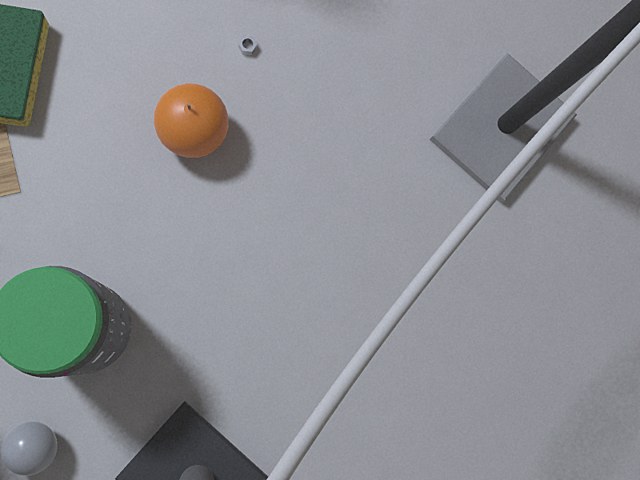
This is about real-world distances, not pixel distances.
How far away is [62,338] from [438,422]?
34.6 centimetres

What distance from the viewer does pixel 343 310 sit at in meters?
0.627

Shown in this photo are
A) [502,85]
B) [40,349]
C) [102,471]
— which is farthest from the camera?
[502,85]

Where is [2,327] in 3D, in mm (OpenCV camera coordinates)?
(-217, 60, 455)

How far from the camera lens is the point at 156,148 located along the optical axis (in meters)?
0.630

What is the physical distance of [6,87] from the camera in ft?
1.952

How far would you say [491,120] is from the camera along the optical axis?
66.4cm

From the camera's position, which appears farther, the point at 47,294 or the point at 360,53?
the point at 360,53

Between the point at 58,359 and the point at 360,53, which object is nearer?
the point at 58,359

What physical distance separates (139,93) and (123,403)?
0.948ft

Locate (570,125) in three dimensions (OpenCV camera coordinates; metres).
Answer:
(0.260, -0.119, 0.692)

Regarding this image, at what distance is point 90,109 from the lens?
62.8cm

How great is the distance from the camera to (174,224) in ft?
2.035

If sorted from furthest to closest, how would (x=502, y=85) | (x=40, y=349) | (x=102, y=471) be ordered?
(x=502, y=85) → (x=102, y=471) → (x=40, y=349)

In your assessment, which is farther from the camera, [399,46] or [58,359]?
[399,46]

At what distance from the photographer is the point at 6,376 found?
579 millimetres

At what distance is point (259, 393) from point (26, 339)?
0.220 metres

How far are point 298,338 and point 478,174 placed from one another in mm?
237

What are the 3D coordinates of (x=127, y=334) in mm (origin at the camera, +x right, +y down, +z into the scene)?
(-167, 82, 576)

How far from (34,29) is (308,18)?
0.260 m

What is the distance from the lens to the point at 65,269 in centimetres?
48.4

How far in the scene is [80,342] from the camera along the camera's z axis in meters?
0.460

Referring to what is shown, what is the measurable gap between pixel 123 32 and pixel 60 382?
1.094 ft
